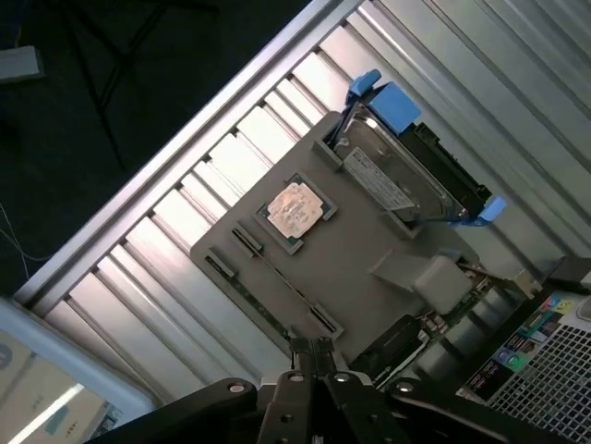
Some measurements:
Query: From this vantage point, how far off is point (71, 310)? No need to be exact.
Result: approx. 365mm
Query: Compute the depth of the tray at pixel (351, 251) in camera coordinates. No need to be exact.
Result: approx. 363mm
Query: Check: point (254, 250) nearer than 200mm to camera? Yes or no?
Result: no
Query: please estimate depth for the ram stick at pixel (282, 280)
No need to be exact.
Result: approx. 361mm
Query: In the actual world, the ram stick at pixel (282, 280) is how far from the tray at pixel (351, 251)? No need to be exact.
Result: approx. 75mm
